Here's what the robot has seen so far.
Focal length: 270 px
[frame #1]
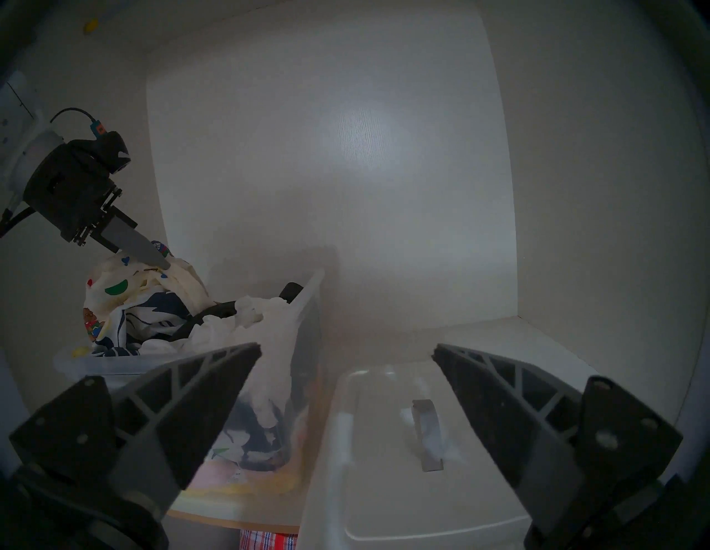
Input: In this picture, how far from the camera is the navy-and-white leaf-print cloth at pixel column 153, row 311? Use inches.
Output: 12 in
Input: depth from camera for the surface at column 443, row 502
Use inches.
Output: 10 in
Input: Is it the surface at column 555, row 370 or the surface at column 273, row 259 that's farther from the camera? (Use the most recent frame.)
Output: the surface at column 273, row 259
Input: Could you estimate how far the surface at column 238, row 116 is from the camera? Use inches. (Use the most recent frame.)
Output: 26 in
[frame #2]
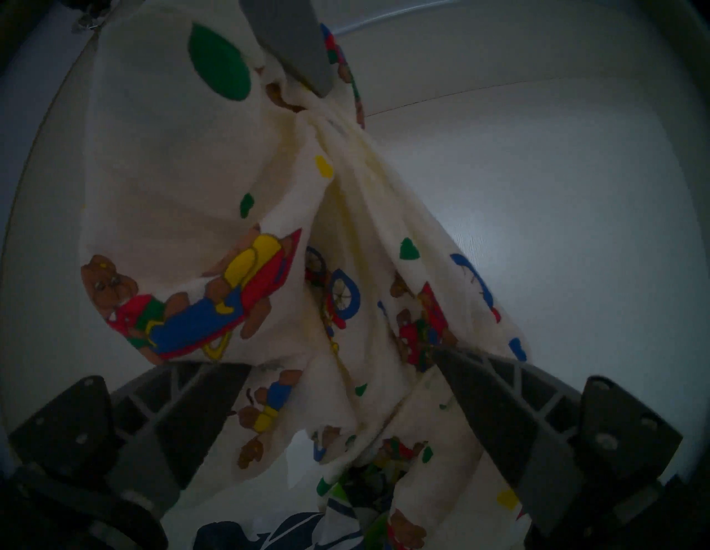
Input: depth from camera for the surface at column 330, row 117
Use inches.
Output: 4 in
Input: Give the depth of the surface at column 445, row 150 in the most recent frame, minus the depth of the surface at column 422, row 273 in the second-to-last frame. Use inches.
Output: -6 in
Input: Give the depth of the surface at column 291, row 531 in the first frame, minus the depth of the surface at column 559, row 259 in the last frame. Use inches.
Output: -8 in
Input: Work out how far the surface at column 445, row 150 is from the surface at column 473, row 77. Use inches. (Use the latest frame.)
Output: 7 in
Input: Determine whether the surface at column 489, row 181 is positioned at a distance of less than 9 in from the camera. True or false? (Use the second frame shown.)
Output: false
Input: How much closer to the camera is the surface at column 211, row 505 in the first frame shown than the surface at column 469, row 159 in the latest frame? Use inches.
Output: 10 in
